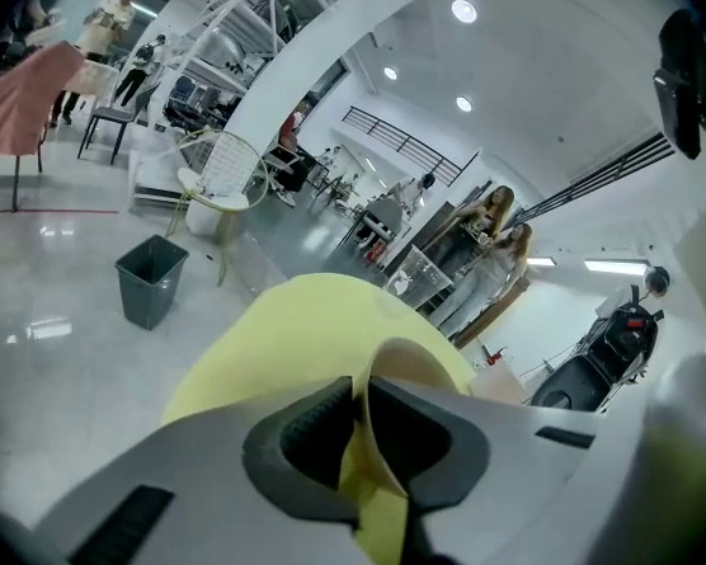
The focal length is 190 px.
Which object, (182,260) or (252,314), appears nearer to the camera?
(252,314)

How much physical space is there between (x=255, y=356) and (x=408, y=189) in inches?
123.90

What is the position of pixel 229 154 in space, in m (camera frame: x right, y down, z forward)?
(-0.806, -0.833, 0.990)

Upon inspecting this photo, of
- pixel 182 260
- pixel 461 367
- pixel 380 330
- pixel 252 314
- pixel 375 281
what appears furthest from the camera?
pixel 375 281

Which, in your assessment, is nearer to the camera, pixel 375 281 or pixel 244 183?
pixel 244 183

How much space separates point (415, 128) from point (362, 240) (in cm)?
564.1

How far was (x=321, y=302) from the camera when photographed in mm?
241

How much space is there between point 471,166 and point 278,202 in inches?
102.48

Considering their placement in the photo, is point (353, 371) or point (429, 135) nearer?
point (353, 371)

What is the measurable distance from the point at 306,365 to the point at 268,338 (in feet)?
0.130

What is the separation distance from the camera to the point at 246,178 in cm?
115.7

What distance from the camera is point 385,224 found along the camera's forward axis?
205.2 centimetres

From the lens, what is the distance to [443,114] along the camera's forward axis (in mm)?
4973

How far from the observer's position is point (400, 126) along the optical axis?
217.22 inches

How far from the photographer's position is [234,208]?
0.831 metres

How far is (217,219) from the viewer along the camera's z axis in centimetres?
117.4

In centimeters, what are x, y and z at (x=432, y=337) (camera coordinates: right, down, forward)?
(18.7, 13.0, 42.4)

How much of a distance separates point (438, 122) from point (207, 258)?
771.4 cm

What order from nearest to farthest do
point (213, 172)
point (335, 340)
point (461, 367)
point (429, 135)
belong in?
point (335, 340) → point (461, 367) → point (213, 172) → point (429, 135)

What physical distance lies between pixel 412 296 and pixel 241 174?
1.408 m

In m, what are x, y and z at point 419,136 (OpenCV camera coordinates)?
(2.250, -5.022, 5.442)

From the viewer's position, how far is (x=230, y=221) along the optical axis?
3.939 ft

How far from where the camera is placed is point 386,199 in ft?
6.451
